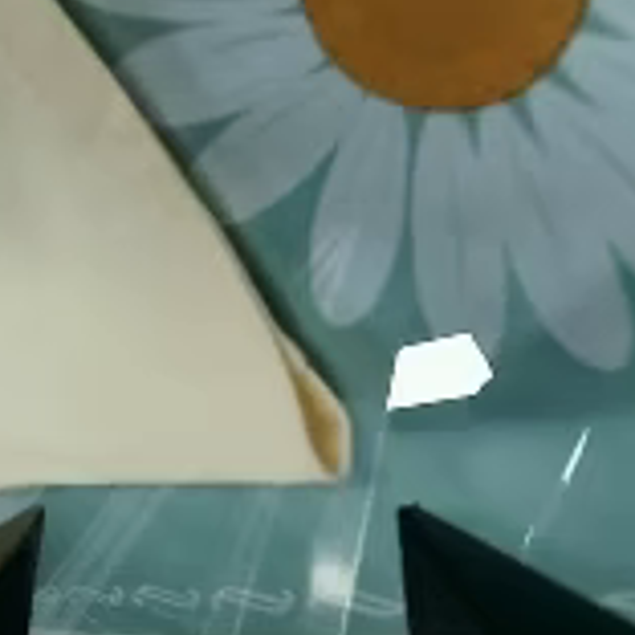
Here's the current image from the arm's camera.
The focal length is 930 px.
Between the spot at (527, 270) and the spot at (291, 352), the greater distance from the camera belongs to the spot at (291, 352).
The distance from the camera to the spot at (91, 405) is 210 mm.
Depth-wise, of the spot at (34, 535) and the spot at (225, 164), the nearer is the spot at (225, 164).
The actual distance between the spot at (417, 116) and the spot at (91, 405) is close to 110 mm.
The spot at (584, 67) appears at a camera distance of 124 mm.
